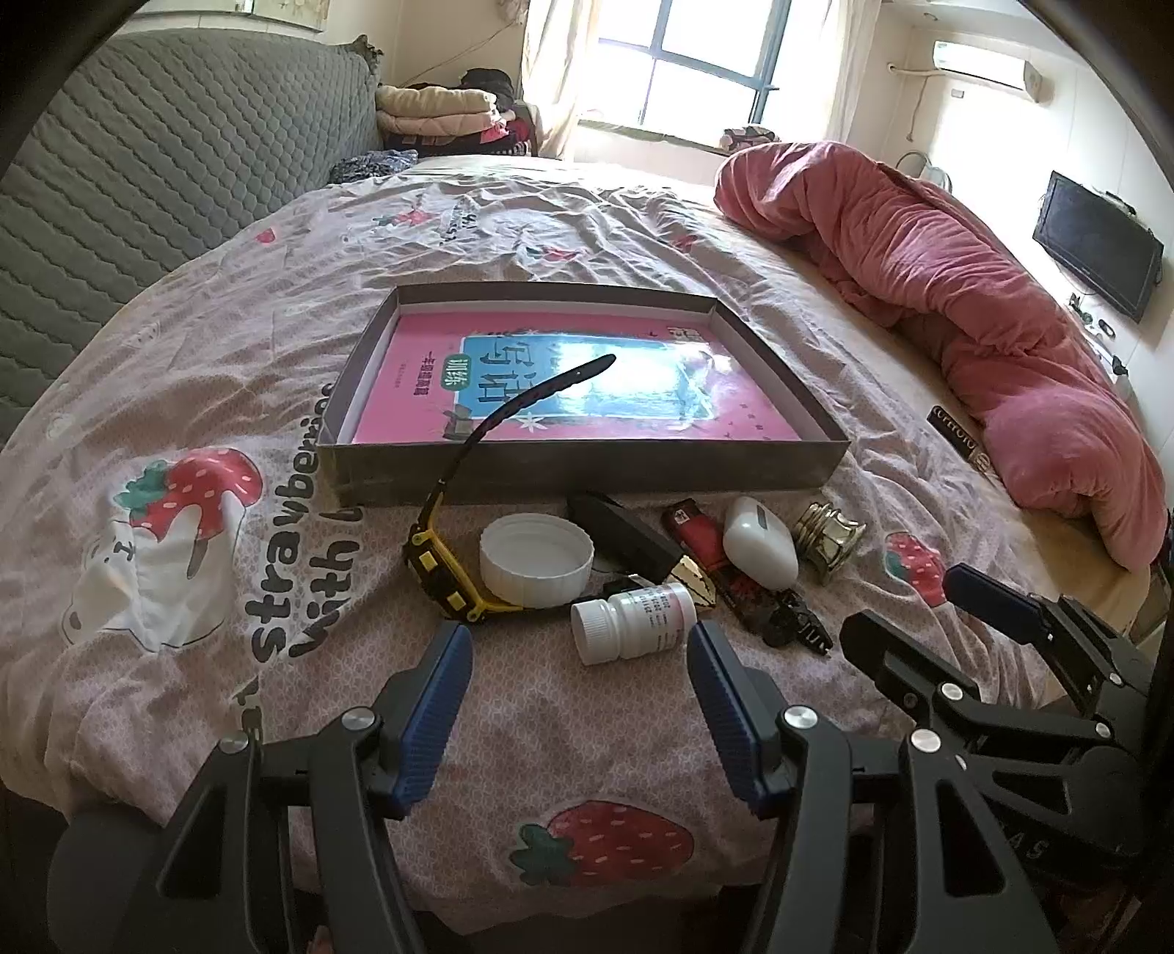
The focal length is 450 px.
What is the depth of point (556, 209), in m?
0.64
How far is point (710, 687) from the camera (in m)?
0.10
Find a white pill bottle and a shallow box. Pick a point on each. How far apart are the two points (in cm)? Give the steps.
White pill bottle: pixel (632, 621), depth ≈ 16.8 cm
Shallow box: pixel (587, 470), depth ≈ 22.2 cm
Difference across the image ≈ 6.5 cm
Depth difference = 22.2 - 16.8 = 5.4 cm
Total distance = √(difference across the image² + depth difference²) = √(6.5² + 5.4²) = 8.5 cm
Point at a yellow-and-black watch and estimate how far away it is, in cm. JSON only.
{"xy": [444, 569], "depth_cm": 16.1}
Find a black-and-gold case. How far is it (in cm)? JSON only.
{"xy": [638, 543], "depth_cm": 20.8}
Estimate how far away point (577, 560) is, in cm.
19.8
